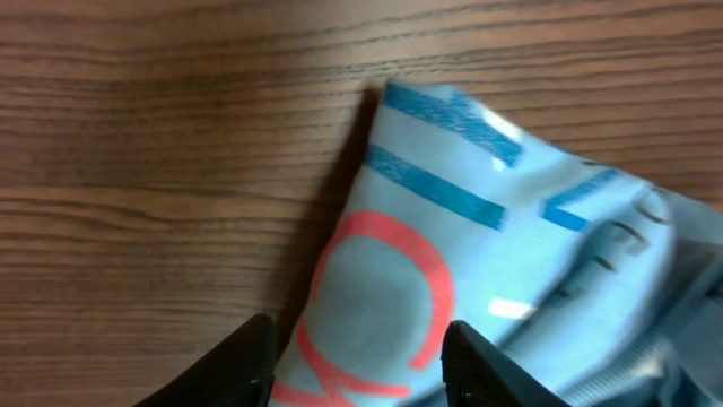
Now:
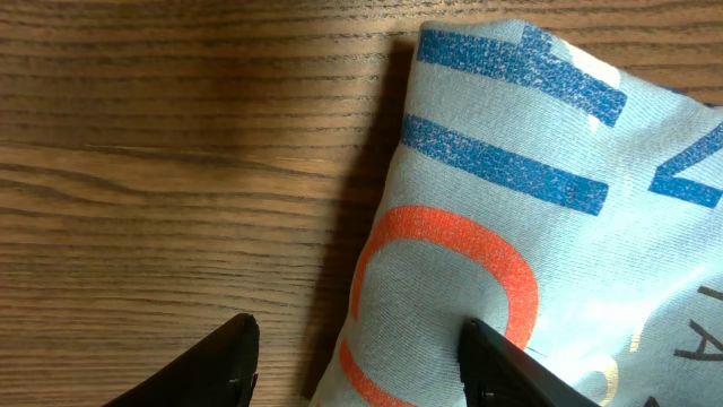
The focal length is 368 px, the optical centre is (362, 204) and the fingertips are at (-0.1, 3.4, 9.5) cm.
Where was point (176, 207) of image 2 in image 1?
[194, 231]
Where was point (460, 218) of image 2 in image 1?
[399, 223]
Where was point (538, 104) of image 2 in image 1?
[459, 145]
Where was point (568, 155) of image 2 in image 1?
[480, 184]
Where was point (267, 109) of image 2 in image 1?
[265, 151]
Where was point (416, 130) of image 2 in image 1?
[374, 155]
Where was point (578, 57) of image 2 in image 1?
[490, 116]
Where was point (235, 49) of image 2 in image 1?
[241, 107]
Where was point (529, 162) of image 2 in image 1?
[451, 186]
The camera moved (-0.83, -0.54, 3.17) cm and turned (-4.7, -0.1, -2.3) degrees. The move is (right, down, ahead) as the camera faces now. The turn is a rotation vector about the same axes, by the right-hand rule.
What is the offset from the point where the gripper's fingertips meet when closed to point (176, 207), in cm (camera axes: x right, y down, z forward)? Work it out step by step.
Match in image 1: (194, 231)
Lens distortion: small
Corrected for the turn = (194, 231) rotated by (4.7, 0.1, 2.3) degrees = (195, 194)
Disparity in x = 195 - 176 = 19 px
Pixels from centre = 195 - 362 = -167 px
Depth = (focal length * move right - pixels from centre * move ahead) / disparity = (368 * (-0.83) - (-167) * 3.17) / 19 = (-305.44 - (-529.39)) / 19 = 223.95 / 19 = 11.8 cm
Right of the camera = (x - centre x) * depth / focal length = (176 - 362) * 11.8 / 368 = -6.0 cm
Down from the camera = (y - centre y) * depth / focal length = (207 - 204) * 11.8 / 368 = 0.1 cm
From the fingertips = (right, down, depth) - fingertips = (-6.0, 0.1, 11.8) - (-0.1, 3.4, 9.5) = (-5.9, -3.3, 2.3) cm
If I closed now, would that point be between the fingertips? no
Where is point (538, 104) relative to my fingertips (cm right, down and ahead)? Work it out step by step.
Match in image 1: (459, 145)
Lens distortion: small
Corrected for the turn = (459, 145) rotated by (4.7, 0.1, 2.3) degrees = (464, 118)
Disparity in x = 464 - 538 = -74 px
Pixels from centre = 464 - 362 = 102 px
Depth = (focal length * move right - pixels from centre * move ahead) / disparity = (368 * (-0.83) - 102 * 3.17) / (-74) = (-305.44 - 323.34) / (-74) = -628.78 / (-74) = 8.5 cm
Right of the camera = (x - centre x) * depth / focal length = (538 - 362) * 8.5 / 368 = 4.1 cm
Down from the camera = (y - centre y) * depth / focal length = (104 - 204) * 8.5 / 368 = -2.3 cm
From the fingertips = (right, down, depth) - fingertips = (4.1, -2.3, 8.5) - (-0.1, 3.4, 9.5) = (4.2, -5.7, -1.0) cm
If I closed now, would that point be between the fingertips? no
